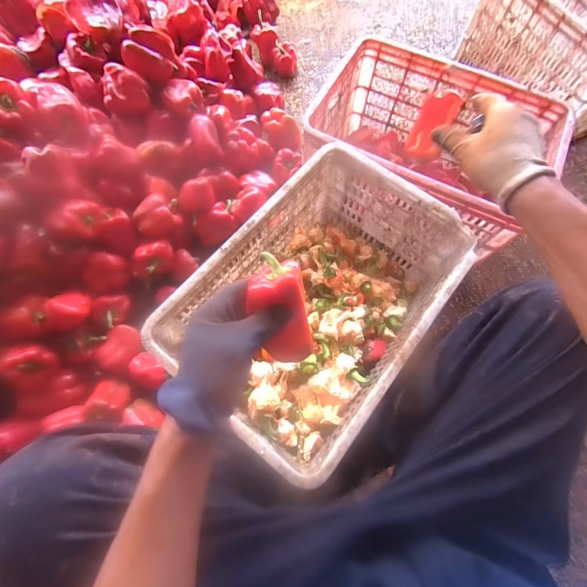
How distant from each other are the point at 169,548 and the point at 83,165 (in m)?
0.708

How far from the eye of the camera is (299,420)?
49.9cm

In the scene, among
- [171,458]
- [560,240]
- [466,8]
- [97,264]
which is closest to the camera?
[171,458]

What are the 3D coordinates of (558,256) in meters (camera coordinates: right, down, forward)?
(0.281, -0.040, 0.311)

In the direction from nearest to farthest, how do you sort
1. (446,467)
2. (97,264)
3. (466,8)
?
(446,467), (97,264), (466,8)

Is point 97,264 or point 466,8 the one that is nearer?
point 97,264

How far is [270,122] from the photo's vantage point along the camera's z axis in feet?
2.753

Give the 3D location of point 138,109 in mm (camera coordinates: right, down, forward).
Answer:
(-392, -465, 740)

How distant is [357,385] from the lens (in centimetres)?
53.4

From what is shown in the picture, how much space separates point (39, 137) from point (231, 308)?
2.548 ft

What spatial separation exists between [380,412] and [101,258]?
0.676 m

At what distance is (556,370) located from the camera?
33.1 centimetres

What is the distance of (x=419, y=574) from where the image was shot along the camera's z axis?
0.311 metres

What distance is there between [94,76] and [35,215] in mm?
396

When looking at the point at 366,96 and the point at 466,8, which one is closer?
the point at 366,96

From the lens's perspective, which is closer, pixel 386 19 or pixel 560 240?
pixel 560 240

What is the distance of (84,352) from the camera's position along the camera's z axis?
0.670 meters

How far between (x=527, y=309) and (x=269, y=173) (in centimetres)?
69.2

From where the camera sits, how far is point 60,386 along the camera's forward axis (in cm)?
65.6

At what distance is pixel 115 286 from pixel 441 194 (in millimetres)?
755

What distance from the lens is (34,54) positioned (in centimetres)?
74.1

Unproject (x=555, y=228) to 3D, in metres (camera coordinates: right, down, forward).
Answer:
(0.274, -0.068, 0.306)

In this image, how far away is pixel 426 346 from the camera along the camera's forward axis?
451 mm
